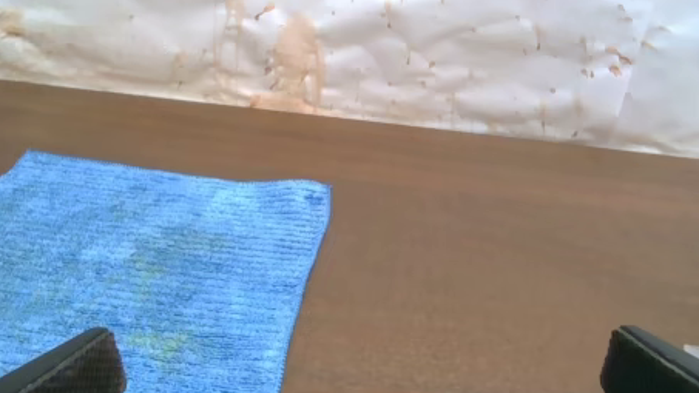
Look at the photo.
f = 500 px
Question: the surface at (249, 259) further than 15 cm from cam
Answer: yes

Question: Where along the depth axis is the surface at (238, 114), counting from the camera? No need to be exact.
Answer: 60 cm

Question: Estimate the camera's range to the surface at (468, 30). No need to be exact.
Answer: 56 cm

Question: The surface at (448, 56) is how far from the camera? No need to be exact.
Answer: 58 cm

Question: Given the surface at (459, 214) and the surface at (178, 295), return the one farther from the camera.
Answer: the surface at (459, 214)

